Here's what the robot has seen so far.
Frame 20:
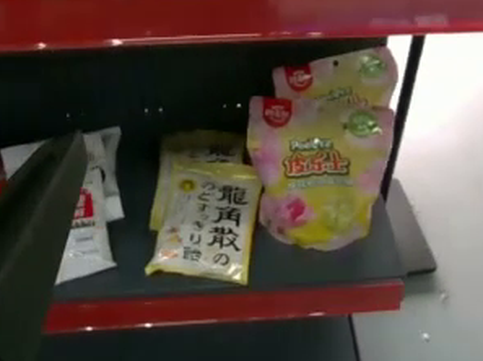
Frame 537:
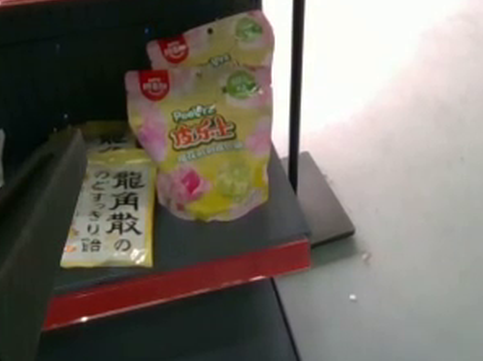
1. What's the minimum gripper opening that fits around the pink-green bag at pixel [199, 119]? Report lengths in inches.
Around 6.1 in.
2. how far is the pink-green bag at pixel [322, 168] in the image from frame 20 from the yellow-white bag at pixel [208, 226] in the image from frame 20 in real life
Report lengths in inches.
Around 7.1 in.
